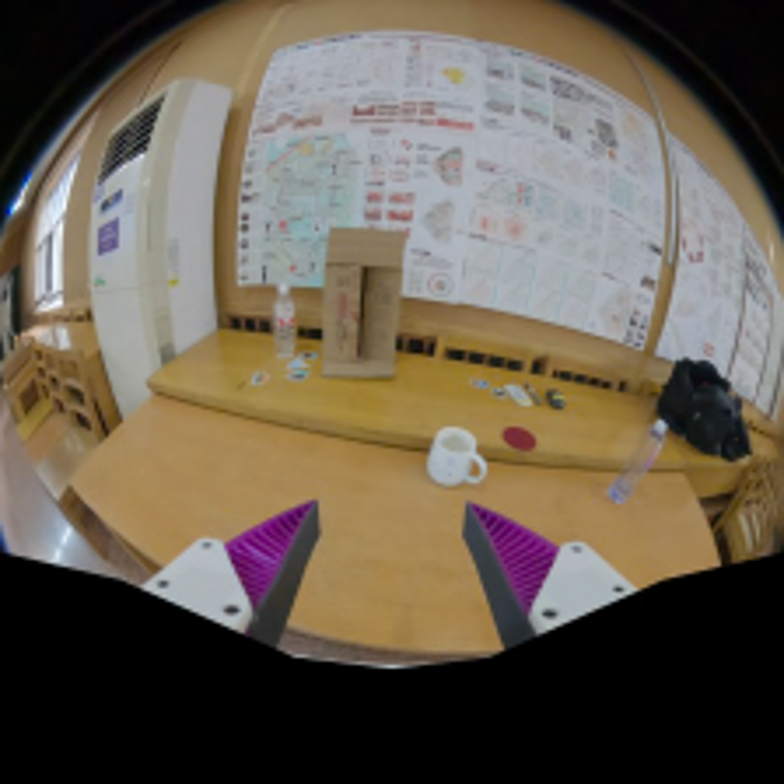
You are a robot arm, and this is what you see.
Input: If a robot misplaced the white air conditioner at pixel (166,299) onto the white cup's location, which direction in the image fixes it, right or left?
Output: left
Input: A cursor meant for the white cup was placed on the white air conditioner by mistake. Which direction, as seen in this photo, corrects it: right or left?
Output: right
